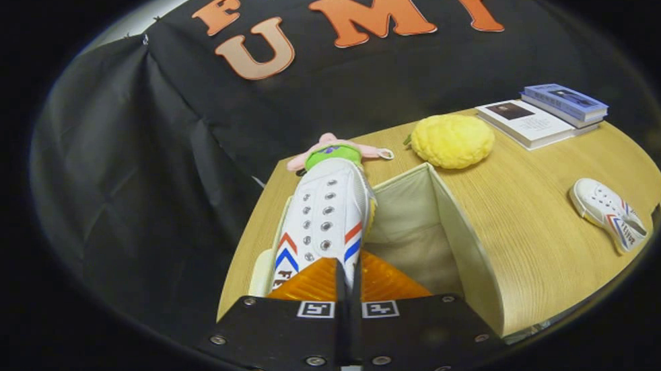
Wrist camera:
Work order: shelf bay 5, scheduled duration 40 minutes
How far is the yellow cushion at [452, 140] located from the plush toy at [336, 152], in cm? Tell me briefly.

approx 24.0 cm

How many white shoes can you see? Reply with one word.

Two

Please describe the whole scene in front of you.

My gripper, with its orange fingers, is at a white shoe with red and blue stripes, beside an open bin on a light wood-grain table. A fuzzy yellow plush, a pink and green toy, some books and another white shoe are also on the table. Behind it hangs a black cloth with large orange letters.

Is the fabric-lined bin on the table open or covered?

Open at the top

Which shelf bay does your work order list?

The work order lists shelf bay 5.

